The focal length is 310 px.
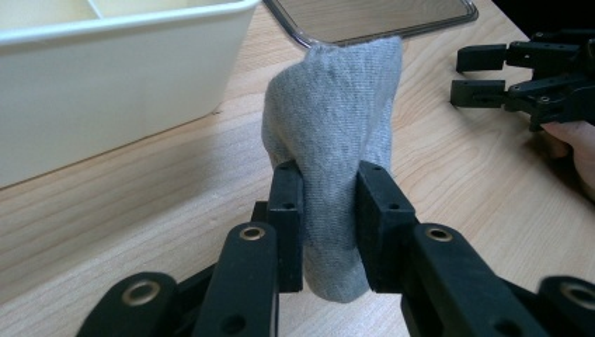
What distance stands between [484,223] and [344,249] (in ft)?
0.581

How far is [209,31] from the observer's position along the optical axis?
114 mm

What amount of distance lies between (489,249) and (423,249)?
0.186 m

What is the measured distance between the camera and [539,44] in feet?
0.878

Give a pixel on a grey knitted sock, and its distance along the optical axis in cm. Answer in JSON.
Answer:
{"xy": [330, 132], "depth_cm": 8.3}

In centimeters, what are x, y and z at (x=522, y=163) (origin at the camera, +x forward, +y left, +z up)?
(27.4, -20.4, 0.5)

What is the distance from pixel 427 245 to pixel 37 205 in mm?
148

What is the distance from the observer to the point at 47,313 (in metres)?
0.111

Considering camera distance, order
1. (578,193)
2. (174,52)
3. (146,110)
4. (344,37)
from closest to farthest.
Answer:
(174,52)
(146,110)
(344,37)
(578,193)

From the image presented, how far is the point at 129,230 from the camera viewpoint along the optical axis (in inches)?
5.25

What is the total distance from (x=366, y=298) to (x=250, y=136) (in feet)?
0.360

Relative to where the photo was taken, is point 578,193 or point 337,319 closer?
point 337,319

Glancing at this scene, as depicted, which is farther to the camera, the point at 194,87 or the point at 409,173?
the point at 409,173

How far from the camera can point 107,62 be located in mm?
97

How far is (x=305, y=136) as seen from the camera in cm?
8.5

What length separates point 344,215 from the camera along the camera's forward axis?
0.297ft

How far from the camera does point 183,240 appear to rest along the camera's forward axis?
0.140 metres

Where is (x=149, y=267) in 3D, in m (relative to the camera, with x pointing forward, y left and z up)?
(0.130, 0.064, -0.042)
